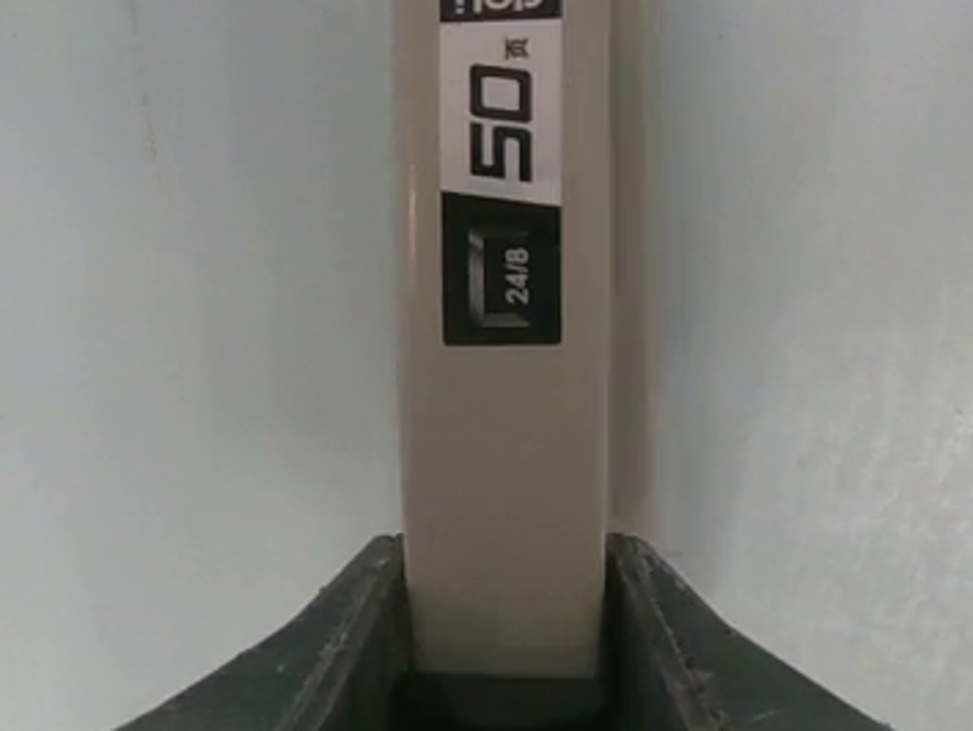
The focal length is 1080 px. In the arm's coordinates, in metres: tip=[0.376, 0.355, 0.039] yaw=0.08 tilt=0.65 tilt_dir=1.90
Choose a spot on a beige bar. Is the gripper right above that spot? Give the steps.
Beige bar: pixel (507, 320)
Where the gripper would land: (501, 539)
Error right in the picture ≈ 0.004 m
Error up in the picture ≈ 0.034 m
Picture right, in the arm's axes = (cos(yaw), sin(yaw)) = (cos(0.08), sin(0.08)) = (0.997, 0.080)
Picture up, in the arm's axes = (-sin(yaw), cos(yaw)) = (-0.080, 0.997)
Move = error right × picture right + error up × picture up = 0.004 × (0.997, 0.080) + 0.034 × (-0.080, 0.997) = (0.001, 0.034) m
New position = tip + move = (0.376, 0.355) + (0.001, 0.034) = (0.377, 0.389) m
Distance to move = √(0.001² + 0.034²) = 0.034 m
Lined up (within 0.02 m)? 0.034 ≥ 0.02, so no
